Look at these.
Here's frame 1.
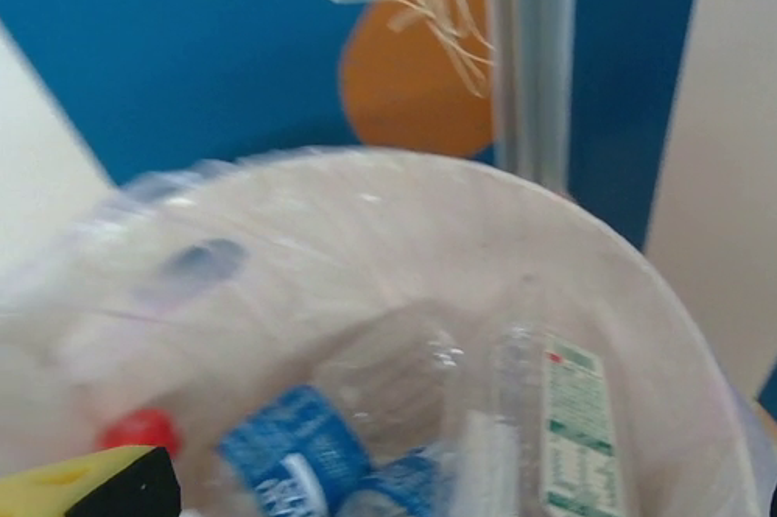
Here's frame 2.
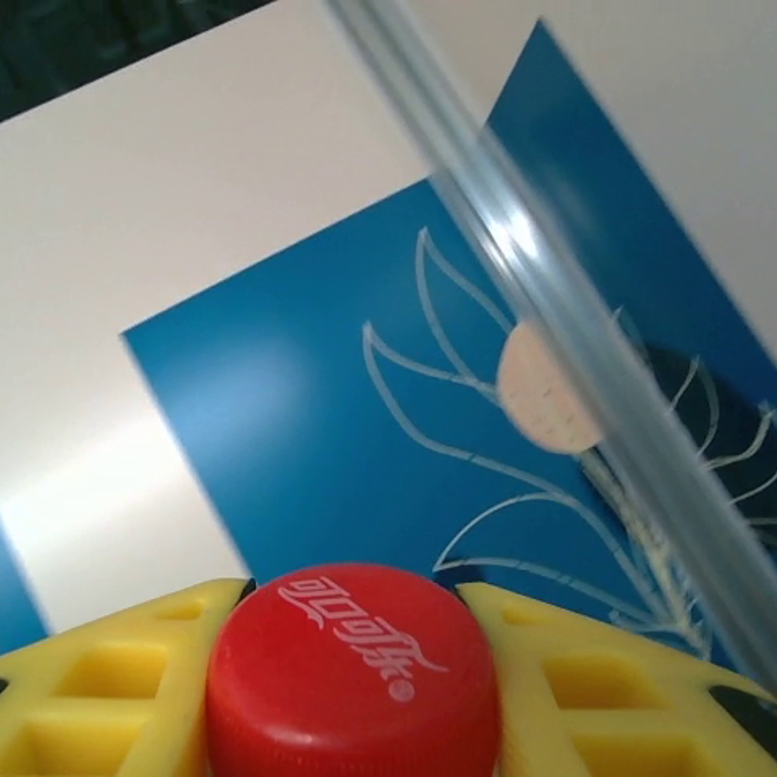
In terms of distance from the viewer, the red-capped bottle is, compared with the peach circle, closer.
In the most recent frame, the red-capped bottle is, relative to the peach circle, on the left.
